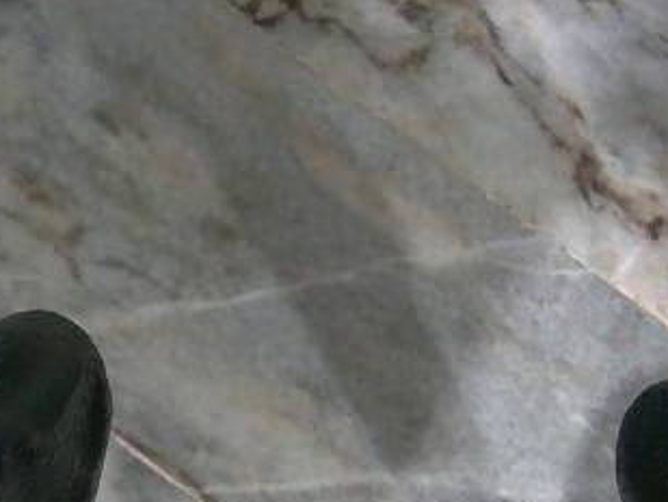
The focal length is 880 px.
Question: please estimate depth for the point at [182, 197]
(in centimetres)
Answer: Roughly 66.0 centimetres.

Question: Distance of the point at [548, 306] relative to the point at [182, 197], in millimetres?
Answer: Roughly 281 millimetres.

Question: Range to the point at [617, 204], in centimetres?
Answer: Roughly 65.4 centimetres.

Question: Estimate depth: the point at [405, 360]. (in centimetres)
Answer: Roughly 64.1 centimetres.

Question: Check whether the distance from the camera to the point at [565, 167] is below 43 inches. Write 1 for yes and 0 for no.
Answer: 1

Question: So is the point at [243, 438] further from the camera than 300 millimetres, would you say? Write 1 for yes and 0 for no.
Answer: 1

